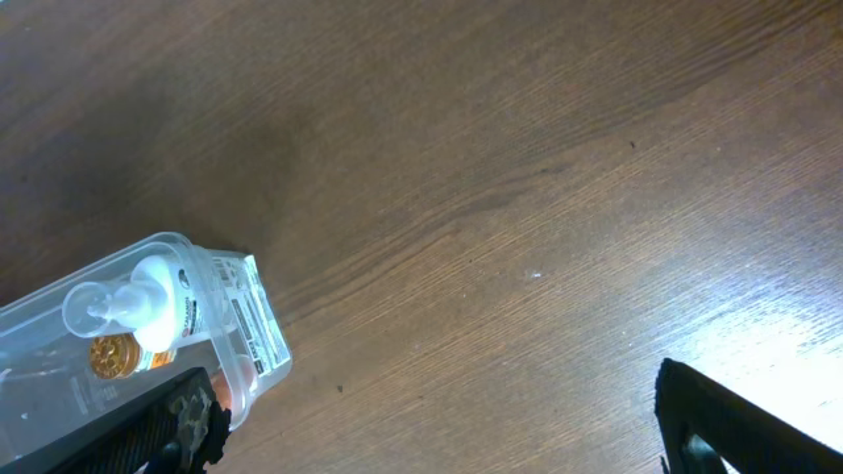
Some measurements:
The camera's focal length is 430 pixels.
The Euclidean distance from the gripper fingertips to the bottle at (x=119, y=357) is 32 centimeters.
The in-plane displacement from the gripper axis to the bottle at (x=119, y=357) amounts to 22 centimeters to the left and 14 centimeters down.
